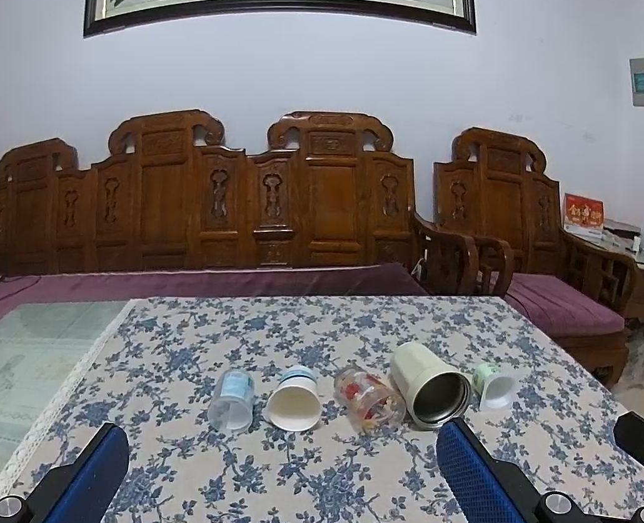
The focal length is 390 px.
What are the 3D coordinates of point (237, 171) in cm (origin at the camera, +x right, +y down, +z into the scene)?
(-33.9, -37.9, 154.0)

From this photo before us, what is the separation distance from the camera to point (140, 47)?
55.15 inches

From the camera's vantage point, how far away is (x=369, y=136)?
158.9cm

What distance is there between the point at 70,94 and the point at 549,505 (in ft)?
6.575

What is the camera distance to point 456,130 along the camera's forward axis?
5.305 ft

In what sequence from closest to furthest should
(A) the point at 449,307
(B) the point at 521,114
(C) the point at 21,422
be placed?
(C) the point at 21,422 < (A) the point at 449,307 < (B) the point at 521,114

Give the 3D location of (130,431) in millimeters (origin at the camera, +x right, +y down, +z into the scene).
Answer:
(-255, 223, 432)

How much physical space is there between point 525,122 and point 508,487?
1972 millimetres

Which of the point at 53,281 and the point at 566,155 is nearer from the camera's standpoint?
the point at 53,281

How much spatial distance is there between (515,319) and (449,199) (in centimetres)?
88.2

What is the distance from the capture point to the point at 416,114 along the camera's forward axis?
5.211 feet

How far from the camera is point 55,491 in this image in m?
0.062

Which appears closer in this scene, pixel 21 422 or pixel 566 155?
pixel 21 422

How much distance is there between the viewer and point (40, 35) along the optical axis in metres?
1.299

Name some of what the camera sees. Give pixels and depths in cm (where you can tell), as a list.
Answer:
- white paper cup (294, 405): 46.9 cm
- clear plastic cup (232, 399)
- small white-green cup (493, 387): 51.9 cm
- cream steel-lined tumbler (430, 393)
- carved wooden sofa (260, 229): 155.6 cm

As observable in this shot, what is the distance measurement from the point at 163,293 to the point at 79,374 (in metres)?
0.705

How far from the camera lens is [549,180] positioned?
165.6 cm

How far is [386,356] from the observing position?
67.7 centimetres
